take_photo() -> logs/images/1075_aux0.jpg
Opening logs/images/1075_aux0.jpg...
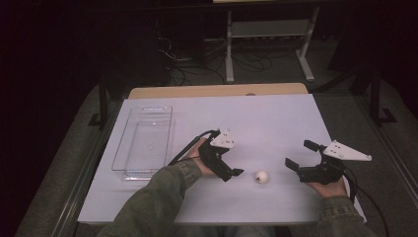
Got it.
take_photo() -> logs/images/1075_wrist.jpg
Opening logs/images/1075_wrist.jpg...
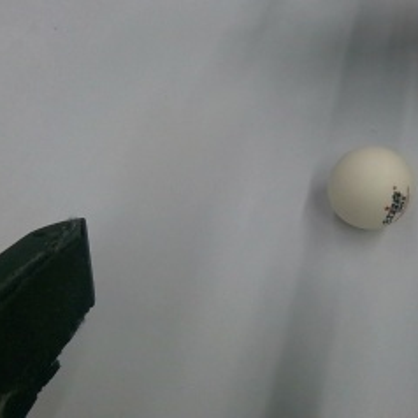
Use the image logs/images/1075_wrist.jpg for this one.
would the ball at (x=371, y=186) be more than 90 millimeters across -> No.
